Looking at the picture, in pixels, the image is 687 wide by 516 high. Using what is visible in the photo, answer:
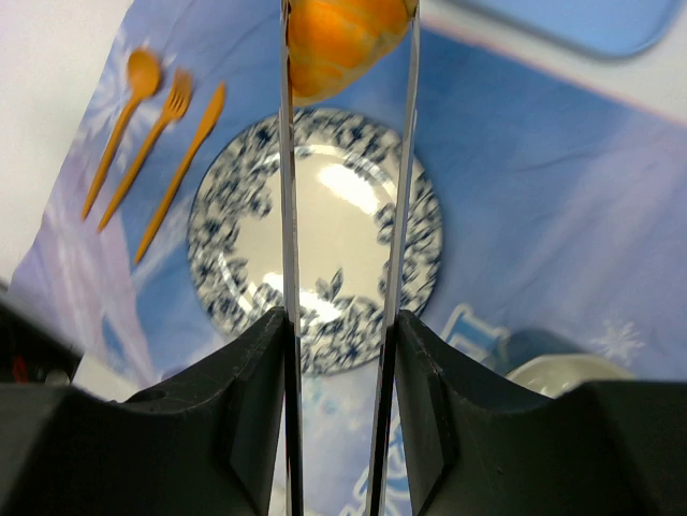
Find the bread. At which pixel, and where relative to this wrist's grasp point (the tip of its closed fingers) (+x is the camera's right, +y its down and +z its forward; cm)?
[341,37], offset (0.1, -11.2, 2.5)

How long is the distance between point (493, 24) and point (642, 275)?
0.219 m

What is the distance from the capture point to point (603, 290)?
12.16 inches

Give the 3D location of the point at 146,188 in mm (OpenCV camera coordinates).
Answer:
(-184, -64, 401)

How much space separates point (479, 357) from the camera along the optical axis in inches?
13.04

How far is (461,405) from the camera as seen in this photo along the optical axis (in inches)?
2.49

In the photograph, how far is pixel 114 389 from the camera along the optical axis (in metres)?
0.414

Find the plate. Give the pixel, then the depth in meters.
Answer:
(216, 253), 0.373 meters

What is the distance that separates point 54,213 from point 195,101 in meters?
0.192

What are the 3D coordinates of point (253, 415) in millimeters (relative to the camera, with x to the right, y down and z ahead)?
(-19, 34, 91)

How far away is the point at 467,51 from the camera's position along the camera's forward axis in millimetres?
329

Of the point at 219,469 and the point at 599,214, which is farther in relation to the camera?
the point at 599,214

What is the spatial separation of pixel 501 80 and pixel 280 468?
372mm

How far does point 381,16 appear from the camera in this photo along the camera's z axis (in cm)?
17.2

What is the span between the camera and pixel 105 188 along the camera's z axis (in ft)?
1.354

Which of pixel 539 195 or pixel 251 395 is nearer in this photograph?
pixel 251 395

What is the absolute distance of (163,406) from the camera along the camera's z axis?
2.48 inches

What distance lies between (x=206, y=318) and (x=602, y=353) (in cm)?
32.6

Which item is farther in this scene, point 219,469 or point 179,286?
point 179,286
